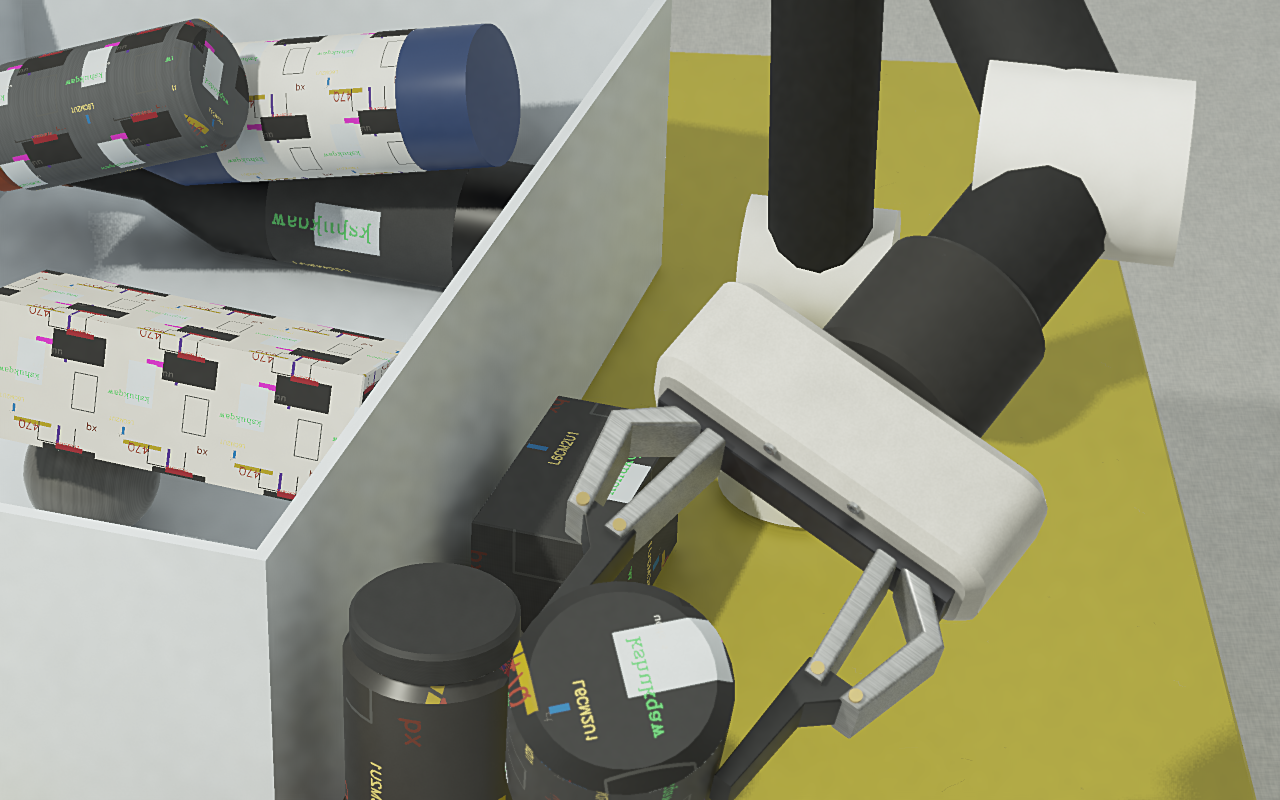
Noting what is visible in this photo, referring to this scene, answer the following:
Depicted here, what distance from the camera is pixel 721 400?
965mm

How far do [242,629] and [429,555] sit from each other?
0.21m

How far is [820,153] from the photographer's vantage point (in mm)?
1343

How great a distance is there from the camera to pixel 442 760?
3.737 ft

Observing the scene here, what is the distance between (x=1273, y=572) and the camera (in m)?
2.62

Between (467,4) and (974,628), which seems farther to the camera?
(467,4)

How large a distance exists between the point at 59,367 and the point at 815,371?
47.8 cm

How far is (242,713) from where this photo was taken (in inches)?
45.32

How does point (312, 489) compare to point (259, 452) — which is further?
point (259, 452)

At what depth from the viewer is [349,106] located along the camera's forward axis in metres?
1.54

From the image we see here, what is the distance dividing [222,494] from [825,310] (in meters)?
0.32

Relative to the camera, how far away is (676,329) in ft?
5.37

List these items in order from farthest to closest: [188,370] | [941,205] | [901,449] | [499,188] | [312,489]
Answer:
1. [941,205]
2. [499,188]
3. [188,370]
4. [312,489]
5. [901,449]

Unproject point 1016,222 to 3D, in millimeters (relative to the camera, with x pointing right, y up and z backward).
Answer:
(128, 61, -996)

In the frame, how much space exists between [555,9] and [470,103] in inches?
5.32

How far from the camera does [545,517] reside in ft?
4.35

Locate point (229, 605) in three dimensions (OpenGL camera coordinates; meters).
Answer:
(-0.158, -0.079, -1.126)
